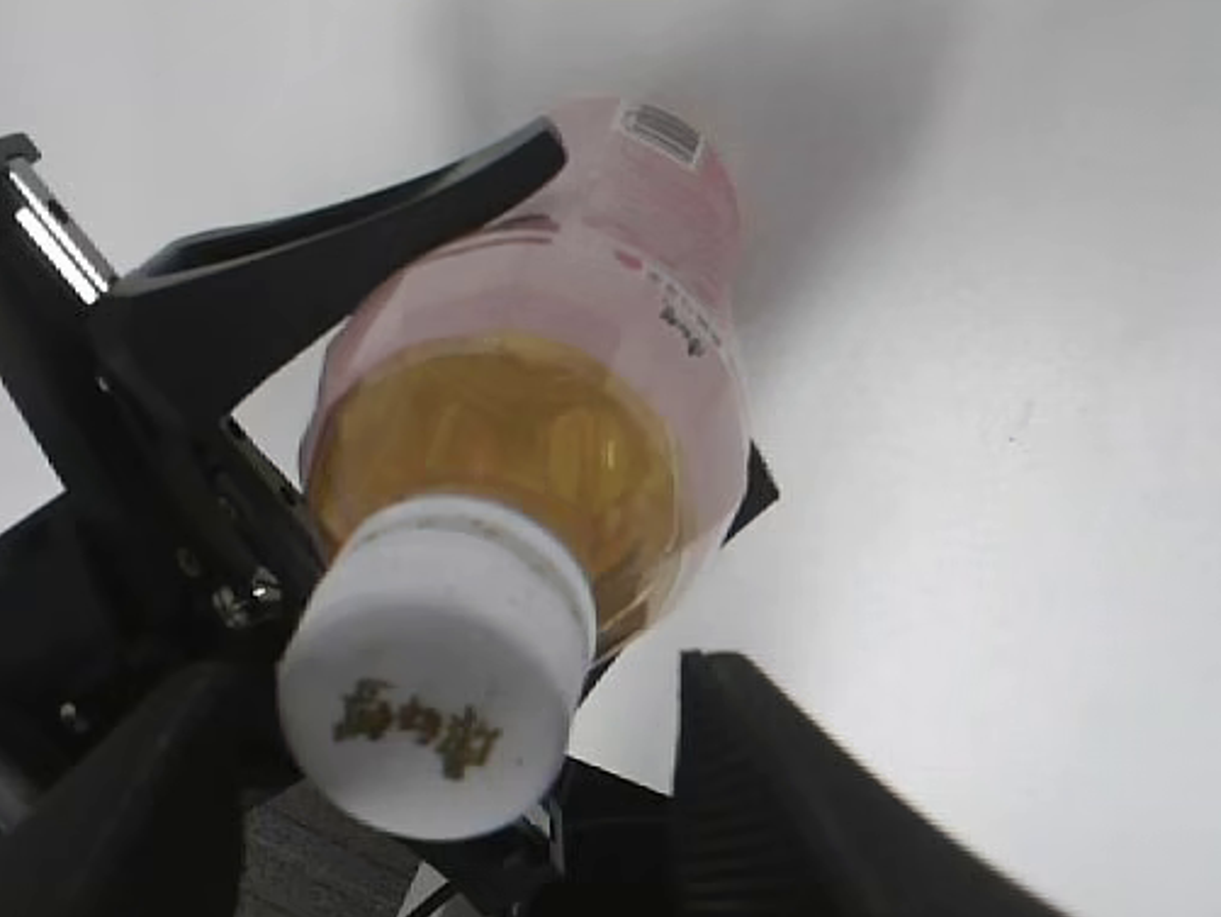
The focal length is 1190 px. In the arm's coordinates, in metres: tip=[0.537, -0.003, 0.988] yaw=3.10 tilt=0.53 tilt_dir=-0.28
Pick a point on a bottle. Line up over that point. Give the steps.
Bottle: at (541, 414)
Going straight down, the gripper lands at: (458, 739)
Error right in the picture ≈ -0.001 m
Error up in the picture ≈ 0.030 m
Picture right, in the arm's axes = (cos(yaw), sin(yaw)) = (cos(3.10), sin(3.10)) = (-0.999, 0.042)
Picture up, in the arm's axes = (-sin(yaw), cos(yaw)) = (-0.042, -0.999)
Move = error right · picture right + error up · picture up = -0.001 · (-0.999, 0.042) + 0.030 · (-0.042, -0.999) = (0.000, -0.030) m
Target = tip + move = (0.537, -0.003) + (0.000, -0.030) = (0.537, -0.033) m
Distance to move = √(0.000² + (-0.030)²) = 0.030 m
Lined up already (within 0.02 m)? 0.030 ≥ 0.02, so no
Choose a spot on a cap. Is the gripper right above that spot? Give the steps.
Cap: at (424, 672)
Going straight down, the gripper lands at: (458, 739)
Error right in the picture ≈ 0.003 m
Error up in the picture ≈ 0.014 m
Picture right, in the arm's axes = (cos(yaw), sin(yaw)) = (cos(3.10), sin(3.10)) = (-0.999, 0.042)
Picture up, in the arm's axes = (-sin(yaw), cos(yaw)) = (-0.042, -0.999)
Move = error right · picture right + error up · picture up = 0.003 · (-0.999, 0.042) + 0.014 · (-0.042, -0.999) = (-0.004, -0.014) m
Target = tip + move = (0.537, -0.003) + (-0.004, -0.014) = (0.533, -0.017) m
Distance to move = √((-0.004)² + (-0.014)²) = 0.015 m
Lined up (within 0.02 m)? 0.015 < 0.02, so yes
